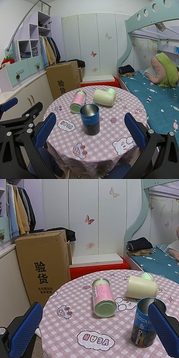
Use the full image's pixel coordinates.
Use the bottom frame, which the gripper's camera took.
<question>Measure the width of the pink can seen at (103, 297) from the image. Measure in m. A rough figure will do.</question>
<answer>0.06</answer>
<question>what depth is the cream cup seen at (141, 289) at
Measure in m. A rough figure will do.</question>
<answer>0.41</answer>
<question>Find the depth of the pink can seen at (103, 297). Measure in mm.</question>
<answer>364</answer>
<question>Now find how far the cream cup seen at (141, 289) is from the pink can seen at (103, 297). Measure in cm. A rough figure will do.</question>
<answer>14</answer>
